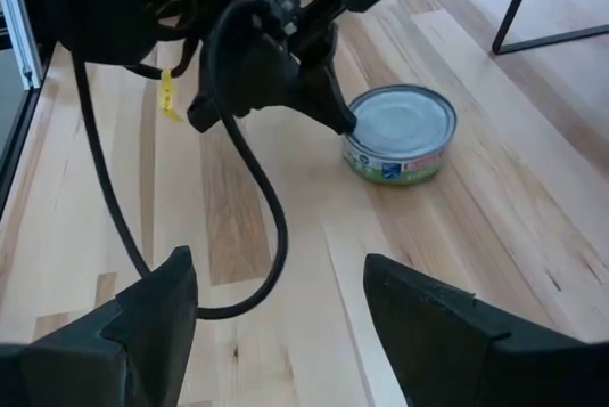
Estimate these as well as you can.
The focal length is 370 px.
[request] Give me the width of the green-labelled tuna tin, please.
A) 14.8 centimeters
B) 7.2 centimeters
[reply] B
[request] What's the depth to the green-labelled tuna tin?
A) 14.8 centimeters
B) 28.9 centimeters
[reply] B
